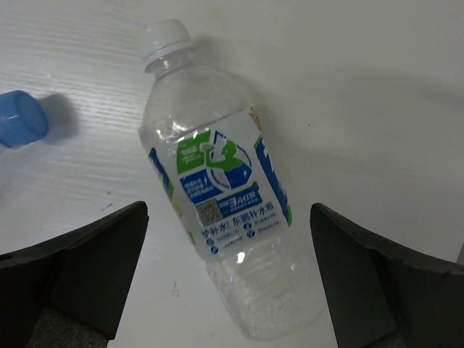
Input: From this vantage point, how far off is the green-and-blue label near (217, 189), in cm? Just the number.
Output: 14.7
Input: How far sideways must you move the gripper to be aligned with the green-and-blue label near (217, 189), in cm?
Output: 0.5 left
